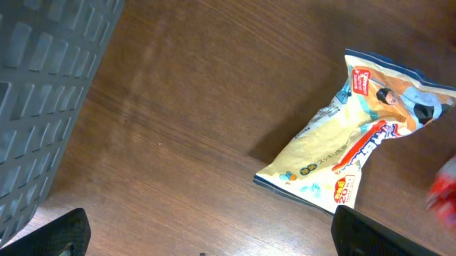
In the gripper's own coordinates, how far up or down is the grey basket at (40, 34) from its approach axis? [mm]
You'd move 60 millimetres up.

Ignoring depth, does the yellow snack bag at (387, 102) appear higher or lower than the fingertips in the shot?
The yellow snack bag at (387, 102) is higher in the shot.

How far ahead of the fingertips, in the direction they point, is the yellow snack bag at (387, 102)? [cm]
Estimated 15.3 centimetres.

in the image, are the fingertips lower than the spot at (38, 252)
No.

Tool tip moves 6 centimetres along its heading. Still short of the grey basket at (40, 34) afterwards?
Yes.

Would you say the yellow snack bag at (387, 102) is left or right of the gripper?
Easy: right.

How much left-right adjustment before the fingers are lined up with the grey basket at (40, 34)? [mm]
Something like 110 millimetres left.

